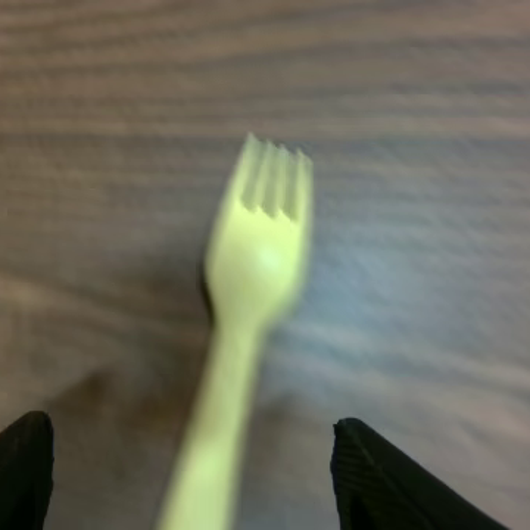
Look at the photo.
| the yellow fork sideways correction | 1.8 centimeters right |
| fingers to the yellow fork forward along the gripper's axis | 5.8 centimeters |
